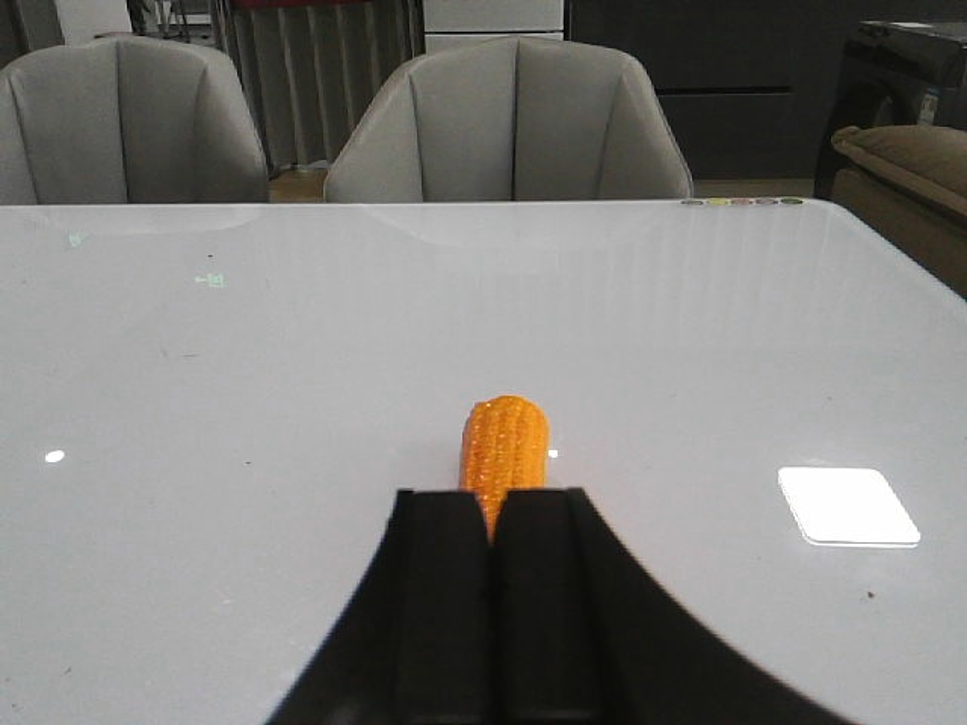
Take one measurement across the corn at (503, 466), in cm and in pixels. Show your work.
Actual span ≈ 4.3 cm
Endpoints: (462, 464), (548, 469)
Span in the image = √((548 − 462)² + (469 − 464)²) = 86 px
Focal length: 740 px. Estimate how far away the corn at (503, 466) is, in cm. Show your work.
Depth = focal length × actual span / span in the image = 740 × 4.3 / 86 = 37.0 cm
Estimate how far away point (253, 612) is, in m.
0.336
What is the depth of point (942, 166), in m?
1.346
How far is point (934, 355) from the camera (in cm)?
53.8
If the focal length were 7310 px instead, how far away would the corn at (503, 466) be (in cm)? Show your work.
Depth = focal length × actual span / span in the image = 7310 × 4.3 / 86 = 365.5 cm
